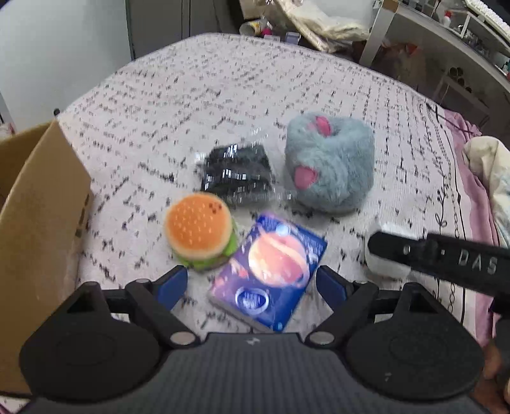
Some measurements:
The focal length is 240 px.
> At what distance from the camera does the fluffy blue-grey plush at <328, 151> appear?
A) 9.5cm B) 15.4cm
B
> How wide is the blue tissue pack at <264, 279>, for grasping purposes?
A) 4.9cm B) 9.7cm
A
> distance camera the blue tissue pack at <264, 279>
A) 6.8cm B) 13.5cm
B
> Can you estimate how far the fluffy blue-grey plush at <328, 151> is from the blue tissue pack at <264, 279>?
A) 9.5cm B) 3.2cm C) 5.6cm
A
